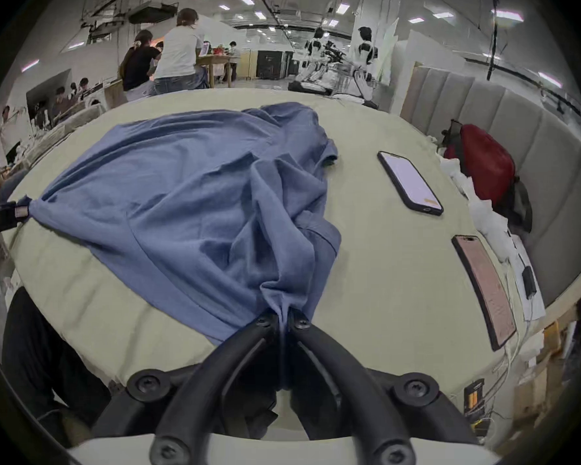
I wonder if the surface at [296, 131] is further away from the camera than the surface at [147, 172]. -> yes
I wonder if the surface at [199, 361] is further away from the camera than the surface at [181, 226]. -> no
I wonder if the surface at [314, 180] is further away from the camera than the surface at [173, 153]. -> no
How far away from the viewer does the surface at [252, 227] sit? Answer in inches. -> approximately 5.1 in
